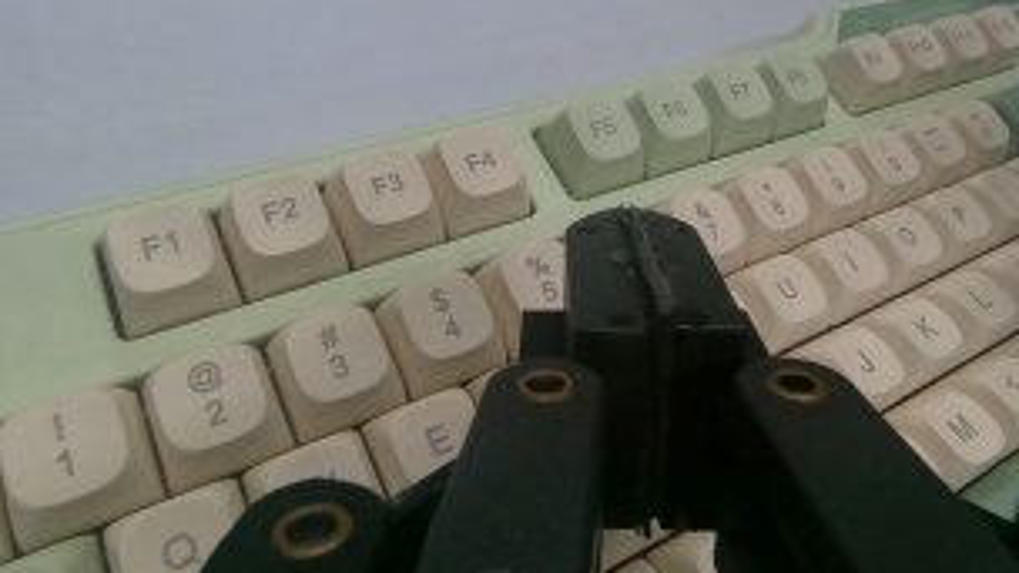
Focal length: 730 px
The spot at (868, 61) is 4.1 centimetres above the work surface.
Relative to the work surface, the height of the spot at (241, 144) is 0.0 centimetres.
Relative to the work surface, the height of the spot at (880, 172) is 3.7 centimetres.
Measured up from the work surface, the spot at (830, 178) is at 3.7 centimetres.
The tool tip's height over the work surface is 5.4 centimetres.
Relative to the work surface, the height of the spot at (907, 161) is 3.7 centimetres.
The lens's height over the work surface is 14.2 centimetres.
